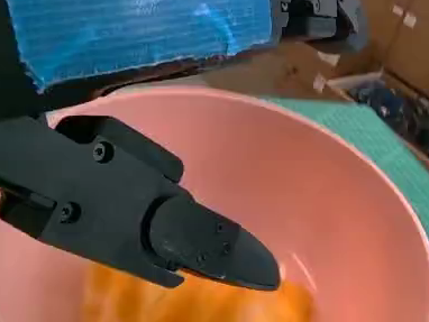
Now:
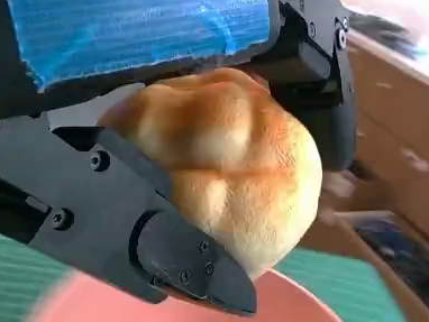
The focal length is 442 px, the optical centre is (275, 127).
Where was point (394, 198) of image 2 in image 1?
[383, 57]
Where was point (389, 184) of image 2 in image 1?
[377, 45]
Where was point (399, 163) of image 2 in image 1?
[385, 21]
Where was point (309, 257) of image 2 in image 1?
[308, 107]
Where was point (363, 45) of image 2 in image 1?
out of view
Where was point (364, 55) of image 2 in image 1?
out of view
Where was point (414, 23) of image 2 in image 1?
out of view
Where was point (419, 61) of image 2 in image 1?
out of view
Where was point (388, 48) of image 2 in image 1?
out of view
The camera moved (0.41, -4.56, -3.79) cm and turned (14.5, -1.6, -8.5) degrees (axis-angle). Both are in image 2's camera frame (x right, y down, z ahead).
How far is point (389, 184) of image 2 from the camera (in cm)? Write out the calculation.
In image 1: (377, 45)
Lens distortion: small
With the camera's turn undone = (377, 45) rotated by (-14.5, 1.6, 8.5) degrees = (392, 174)
Disparity in y = 174 − 184 = -10 px
Pixels from centre = 174 − 127 = 47 px
Depth = (focal length × move down − pixels from centre × move ahead) ÷ disparity = (442 × (-4.56) − 47 × (-3.79)) ÷ (-10) = (-2015.52 − (-178.13)) ÷ (-10) = -1837.39 ÷ (-10) = 183.7 cm
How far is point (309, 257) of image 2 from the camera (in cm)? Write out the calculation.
In image 1: (308, 107)
Lens distortion: small
With the camera's turn undone = (308, 107) rotated by (-14.5, 1.6, 8.5) degrees = (316, 226)
Disparity in y = 226 − 257 = -31 px
Pixels from centre = 226 − 127 = 99 px
Depth = (focal length × move down − pixels from centre × move ahead) ÷ disparity = (442 × (-4.56) − 99 × (-3.79)) ÷ (-31) = (-2015.52 − (-375.21)) ÷ (-31) = -1640.31 ÷ (-31) = 52.9 cm
